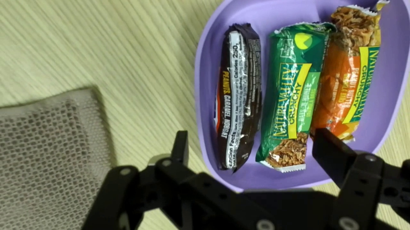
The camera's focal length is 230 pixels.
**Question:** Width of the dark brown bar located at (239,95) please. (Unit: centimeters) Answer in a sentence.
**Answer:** The dark brown bar located at (239,95) measures 3.7 cm across.

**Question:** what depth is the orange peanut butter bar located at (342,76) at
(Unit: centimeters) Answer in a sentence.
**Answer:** Seen from the camera, the orange peanut butter bar located at (342,76) lies at a depth of 19.2 cm.

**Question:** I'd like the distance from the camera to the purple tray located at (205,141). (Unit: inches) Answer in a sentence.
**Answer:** From the viewpoint of this photo, the purple tray located at (205,141) is 7.8 in away.

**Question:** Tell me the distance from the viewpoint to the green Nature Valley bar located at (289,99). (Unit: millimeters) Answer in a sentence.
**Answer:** The green Nature Valley bar located at (289,99) appears at a camera distance of 191 mm.

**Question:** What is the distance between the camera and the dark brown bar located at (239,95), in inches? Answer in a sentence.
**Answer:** The dark brown bar located at (239,95) sits 7.2 in from the camera.

